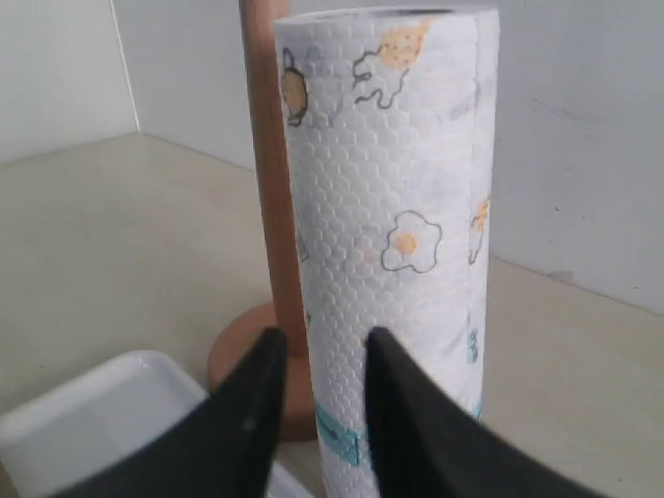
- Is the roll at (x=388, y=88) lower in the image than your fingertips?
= no
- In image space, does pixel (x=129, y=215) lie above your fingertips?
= yes
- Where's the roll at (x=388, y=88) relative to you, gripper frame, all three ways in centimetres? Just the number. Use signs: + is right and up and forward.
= (1.9, 5.7, 5.6)
